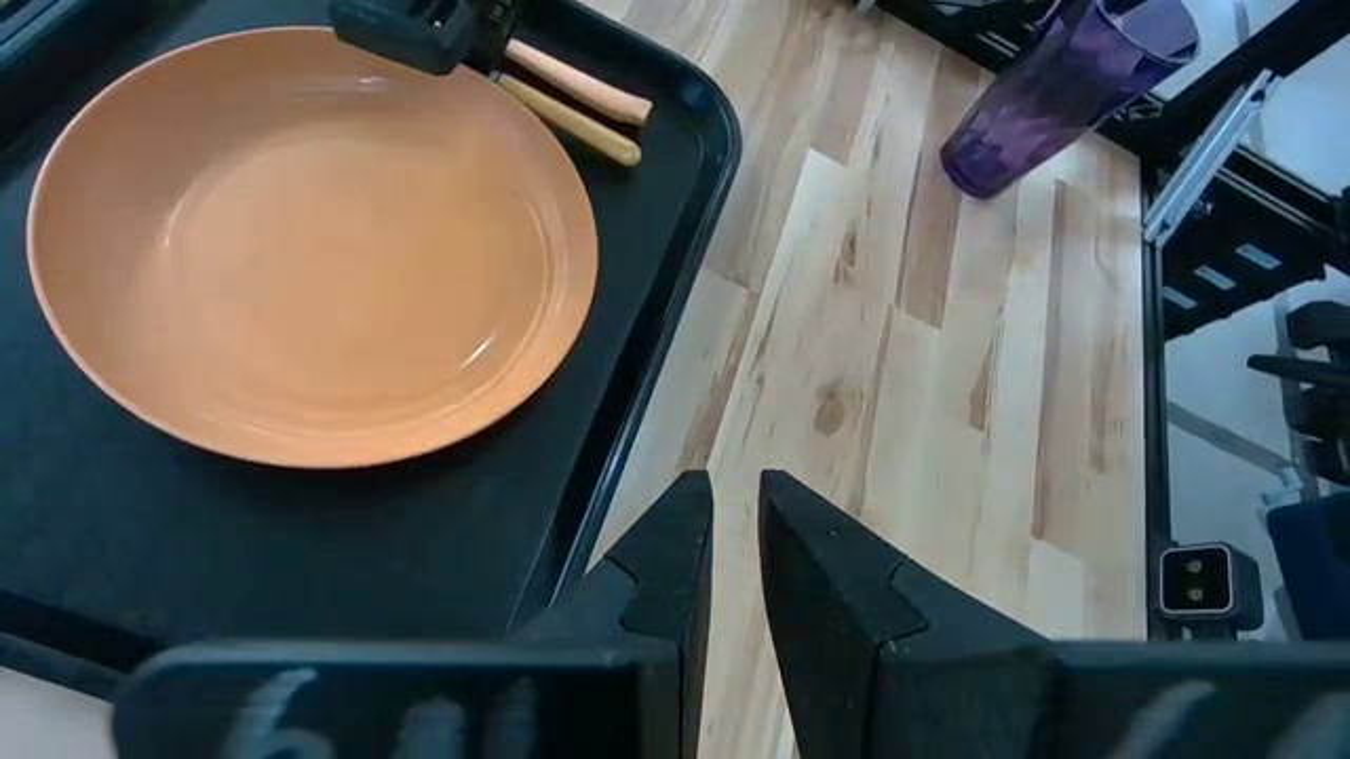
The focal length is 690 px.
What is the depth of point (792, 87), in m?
0.531
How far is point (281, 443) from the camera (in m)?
0.296
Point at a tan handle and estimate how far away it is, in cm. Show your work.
Location: (574, 123)
Opposite edges: (499, 79), (638, 159)
Size in the image = sqrt((638 - 499)^2 + (159 - 79)^2) = 160 px
Actual size ≈ 10.0 cm
Distance from the camera = focal length * actual size / size in the image = 690 * 10.0 / 160 = 43.1 cm
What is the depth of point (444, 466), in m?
0.338
